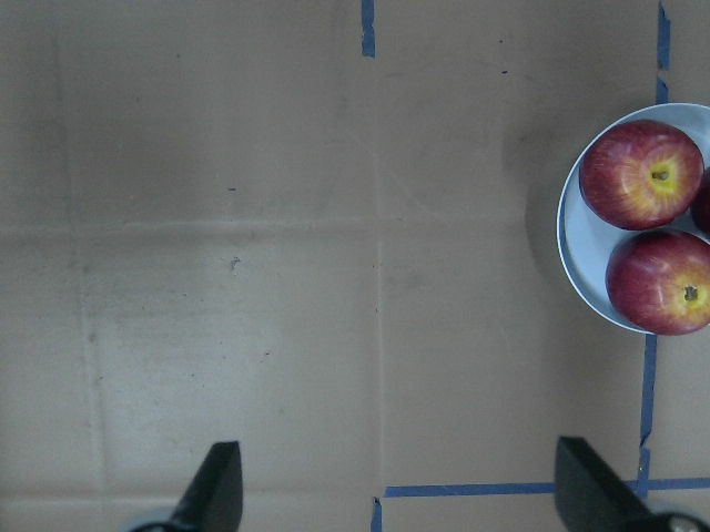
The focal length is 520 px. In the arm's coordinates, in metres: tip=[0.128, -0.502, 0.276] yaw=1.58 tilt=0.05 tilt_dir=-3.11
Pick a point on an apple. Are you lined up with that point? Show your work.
Apple: pixel (641, 169)
Spot straight below the gripper: (373, 315)
Offset right in the picture ~ 0.182 m
Offset up in the picture ~ 0.108 m
Picture right, in the arm's axes = (cos(yaw), sin(yaw)) = (cos(1.58), sin(1.58)) = (-0.009, 1.000)
Picture up, in the arm's axes = (-sin(yaw), cos(yaw)) = (-1.000, -0.009)
Move = offset right * picture right + offset up * picture up = 0.182 * (-0.009, 1.000) + 0.108 * (-1.000, -0.009) = (-0.110, 0.181) m
Target = tip + move = (0.128, -0.502) + (-0.110, 0.181) = (0.018, -0.321) m
Distance to move = sqrt((-0.110)**2 + 0.181**2) = 0.212 m
Lined up (within 0.02 m)? 0.212 >= 0.02, so no
